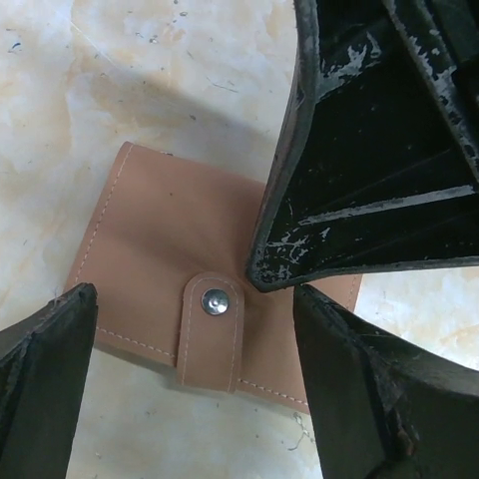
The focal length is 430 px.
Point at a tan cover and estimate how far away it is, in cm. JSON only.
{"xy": [173, 220], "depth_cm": 16.5}
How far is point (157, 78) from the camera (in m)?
0.19
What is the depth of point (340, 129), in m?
0.10
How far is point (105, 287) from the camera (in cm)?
15.6
